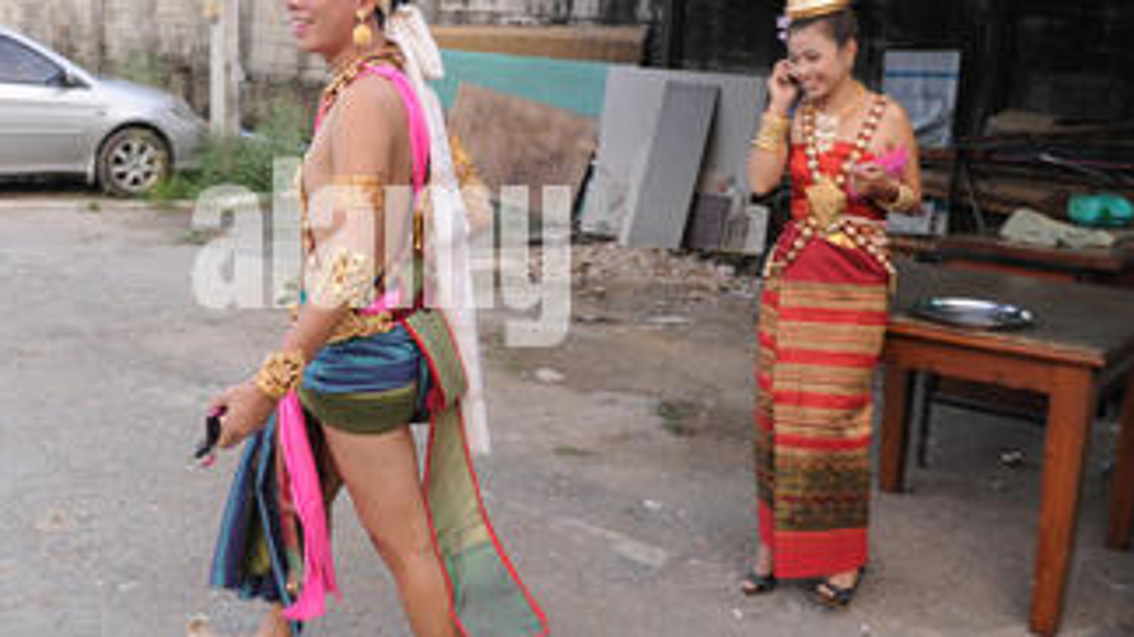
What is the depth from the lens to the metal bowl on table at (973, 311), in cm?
368.8
